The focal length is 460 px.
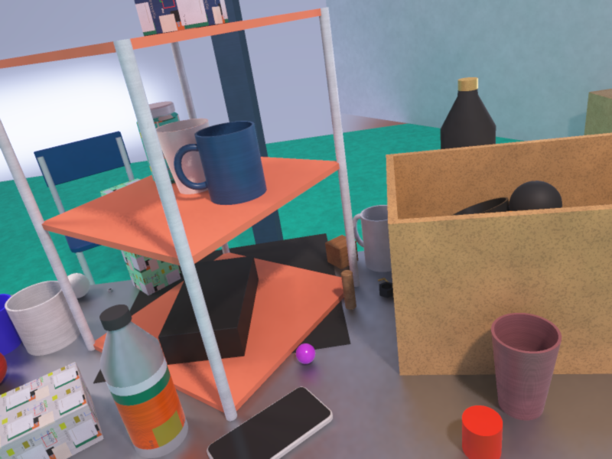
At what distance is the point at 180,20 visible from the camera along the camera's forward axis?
0.513m

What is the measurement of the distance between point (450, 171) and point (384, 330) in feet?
0.886

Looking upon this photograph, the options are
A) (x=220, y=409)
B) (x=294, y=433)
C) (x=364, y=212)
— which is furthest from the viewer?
(x=364, y=212)

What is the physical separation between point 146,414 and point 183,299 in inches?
9.47

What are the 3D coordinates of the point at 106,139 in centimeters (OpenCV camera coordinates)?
(-103.8, -46.8, 241.4)

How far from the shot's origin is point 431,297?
54.9 centimetres

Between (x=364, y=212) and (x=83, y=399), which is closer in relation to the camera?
(x=83, y=399)

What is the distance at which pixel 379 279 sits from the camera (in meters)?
0.818

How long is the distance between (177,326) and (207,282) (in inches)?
4.59

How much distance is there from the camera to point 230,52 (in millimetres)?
1946

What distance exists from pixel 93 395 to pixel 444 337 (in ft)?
1.612

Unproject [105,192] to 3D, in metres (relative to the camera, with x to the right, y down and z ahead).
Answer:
(-0.361, -0.067, 0.836)

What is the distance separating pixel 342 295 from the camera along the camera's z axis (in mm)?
782

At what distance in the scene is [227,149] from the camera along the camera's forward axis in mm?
587

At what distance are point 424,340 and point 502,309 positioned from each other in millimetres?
100

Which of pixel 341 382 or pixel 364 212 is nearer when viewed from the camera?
pixel 341 382

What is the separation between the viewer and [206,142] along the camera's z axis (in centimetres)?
58.8

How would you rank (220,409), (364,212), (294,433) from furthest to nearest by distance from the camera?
1. (364,212)
2. (220,409)
3. (294,433)

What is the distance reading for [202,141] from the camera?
592 millimetres

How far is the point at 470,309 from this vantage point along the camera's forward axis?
54.9cm

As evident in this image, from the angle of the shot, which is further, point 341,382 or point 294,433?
point 341,382

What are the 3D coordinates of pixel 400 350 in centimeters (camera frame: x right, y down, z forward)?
(12.0, 15.4, 59.0)

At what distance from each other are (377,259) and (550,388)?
0.353 metres
